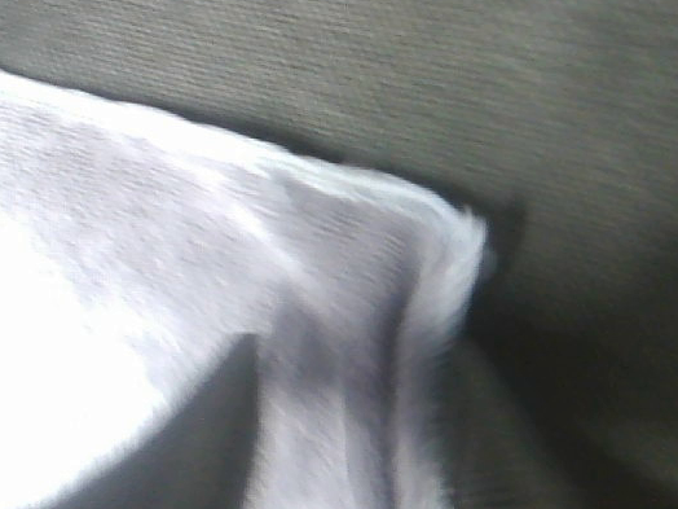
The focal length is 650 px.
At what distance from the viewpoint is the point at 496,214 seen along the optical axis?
114 millimetres

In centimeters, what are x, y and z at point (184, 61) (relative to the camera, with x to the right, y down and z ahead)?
(-3.2, -4.0, 13.4)

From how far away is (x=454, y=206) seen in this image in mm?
117

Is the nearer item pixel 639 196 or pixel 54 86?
pixel 639 196

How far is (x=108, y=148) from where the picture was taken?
145mm

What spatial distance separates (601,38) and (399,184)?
0.137 feet

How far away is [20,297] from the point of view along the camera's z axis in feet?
0.516

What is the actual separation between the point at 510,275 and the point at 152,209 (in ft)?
0.255

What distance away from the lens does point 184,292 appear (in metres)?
0.141

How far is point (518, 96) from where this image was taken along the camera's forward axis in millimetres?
110

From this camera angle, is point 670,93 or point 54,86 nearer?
point 670,93

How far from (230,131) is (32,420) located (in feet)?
0.285

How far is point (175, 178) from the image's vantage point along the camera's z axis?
5.48 inches

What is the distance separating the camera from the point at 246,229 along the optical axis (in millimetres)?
132

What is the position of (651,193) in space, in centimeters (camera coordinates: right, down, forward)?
(5.1, -1.0, 10.5)

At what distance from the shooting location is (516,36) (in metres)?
0.109

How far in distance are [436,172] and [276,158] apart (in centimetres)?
3.2

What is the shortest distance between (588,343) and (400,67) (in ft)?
0.193

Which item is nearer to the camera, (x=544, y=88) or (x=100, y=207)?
(x=544, y=88)

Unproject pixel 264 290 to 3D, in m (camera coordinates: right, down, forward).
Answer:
(-0.015, 0.007, 0.133)

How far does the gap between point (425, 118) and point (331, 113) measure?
1.9 centimetres
